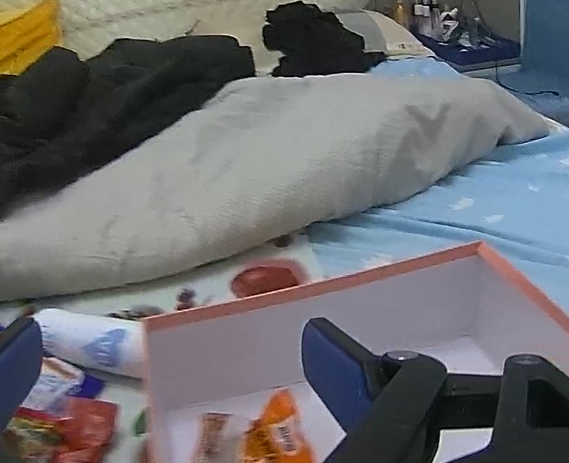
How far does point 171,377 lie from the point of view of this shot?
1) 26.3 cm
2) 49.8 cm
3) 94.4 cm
2) 49.8 cm
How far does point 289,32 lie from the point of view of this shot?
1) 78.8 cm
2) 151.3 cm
2) 151.3 cm
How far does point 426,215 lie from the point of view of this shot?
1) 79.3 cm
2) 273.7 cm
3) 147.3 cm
1) 79.3 cm
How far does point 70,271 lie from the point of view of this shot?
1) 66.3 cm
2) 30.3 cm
1) 66.3 cm
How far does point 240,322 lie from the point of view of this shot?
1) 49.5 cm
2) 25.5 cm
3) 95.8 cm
1) 49.5 cm
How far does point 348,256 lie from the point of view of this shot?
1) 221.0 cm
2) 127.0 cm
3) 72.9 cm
3) 72.9 cm
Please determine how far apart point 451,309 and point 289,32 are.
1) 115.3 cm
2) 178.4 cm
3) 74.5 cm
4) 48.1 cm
1) 115.3 cm
